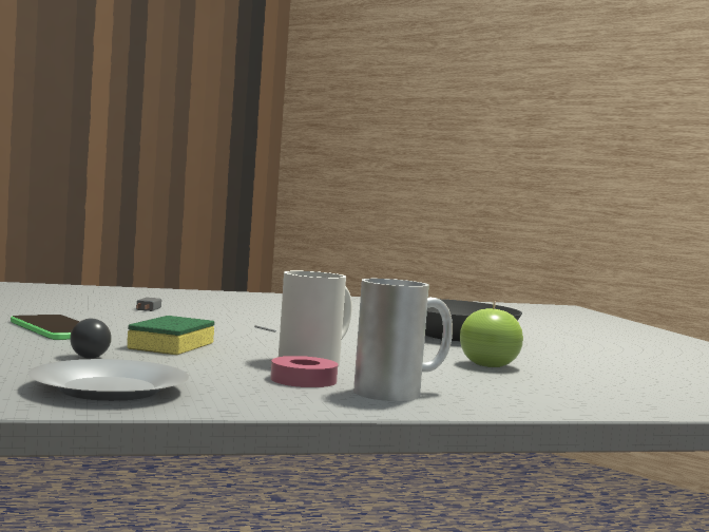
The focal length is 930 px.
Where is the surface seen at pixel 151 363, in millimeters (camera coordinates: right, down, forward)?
(-201, 97, 924)

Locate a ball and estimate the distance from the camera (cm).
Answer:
(90,338), 98.2 cm

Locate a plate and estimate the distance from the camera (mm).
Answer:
(109, 378), 892 mm

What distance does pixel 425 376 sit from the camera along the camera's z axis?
1.040 m

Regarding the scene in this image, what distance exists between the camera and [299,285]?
1.027m

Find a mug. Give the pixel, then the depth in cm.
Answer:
[313, 315], 102.6 cm

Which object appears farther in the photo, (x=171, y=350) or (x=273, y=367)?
(x=171, y=350)

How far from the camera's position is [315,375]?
93.7 centimetres

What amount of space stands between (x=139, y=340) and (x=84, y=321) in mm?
88

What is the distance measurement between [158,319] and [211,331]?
65 millimetres

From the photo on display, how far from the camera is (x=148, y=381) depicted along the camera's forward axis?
2.919 ft

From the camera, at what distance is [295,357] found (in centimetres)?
99.3

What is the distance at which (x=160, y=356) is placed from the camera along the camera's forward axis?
1044 millimetres

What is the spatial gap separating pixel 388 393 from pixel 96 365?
286mm

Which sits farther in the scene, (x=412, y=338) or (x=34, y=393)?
(x=412, y=338)

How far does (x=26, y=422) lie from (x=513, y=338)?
57.5 cm

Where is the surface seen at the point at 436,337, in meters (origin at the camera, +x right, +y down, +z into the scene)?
(0.116, 0.101, 1.320)

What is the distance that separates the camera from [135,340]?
3.501ft

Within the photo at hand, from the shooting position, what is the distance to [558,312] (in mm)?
1763
